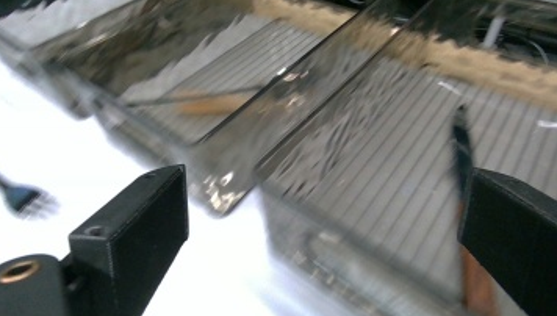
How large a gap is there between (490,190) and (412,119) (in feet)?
0.705

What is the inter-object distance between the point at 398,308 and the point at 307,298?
0.063 meters

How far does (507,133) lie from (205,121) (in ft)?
0.832

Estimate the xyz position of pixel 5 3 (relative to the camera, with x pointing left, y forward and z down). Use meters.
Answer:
(0.285, 0.362, -0.161)

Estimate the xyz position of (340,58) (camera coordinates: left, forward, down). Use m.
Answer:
(-0.049, 0.268, -0.079)

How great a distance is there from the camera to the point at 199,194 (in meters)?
0.228

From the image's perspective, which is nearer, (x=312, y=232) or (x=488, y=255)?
(x=488, y=255)

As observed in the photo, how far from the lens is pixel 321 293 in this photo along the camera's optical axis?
0.658 ft

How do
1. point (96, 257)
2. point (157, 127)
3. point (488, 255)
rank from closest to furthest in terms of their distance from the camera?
point (96, 257) → point (488, 255) → point (157, 127)

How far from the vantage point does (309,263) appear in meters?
0.193

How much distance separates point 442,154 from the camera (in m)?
0.259

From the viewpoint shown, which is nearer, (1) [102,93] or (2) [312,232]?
(2) [312,232]

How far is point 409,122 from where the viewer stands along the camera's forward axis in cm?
28.4

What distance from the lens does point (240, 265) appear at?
8.52 inches

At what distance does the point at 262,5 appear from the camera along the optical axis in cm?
42.0

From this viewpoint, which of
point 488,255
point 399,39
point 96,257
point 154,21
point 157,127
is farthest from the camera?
point 154,21

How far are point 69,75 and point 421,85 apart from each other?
29.0 centimetres

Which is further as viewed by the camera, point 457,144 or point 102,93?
point 457,144

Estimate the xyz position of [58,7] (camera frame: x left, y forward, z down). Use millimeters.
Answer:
(255, 400, -176)

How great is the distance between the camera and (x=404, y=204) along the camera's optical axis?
0.766 feet

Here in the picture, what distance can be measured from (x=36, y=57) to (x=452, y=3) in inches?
13.61

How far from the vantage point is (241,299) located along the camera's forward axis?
203 millimetres

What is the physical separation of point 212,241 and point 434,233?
0.479 feet
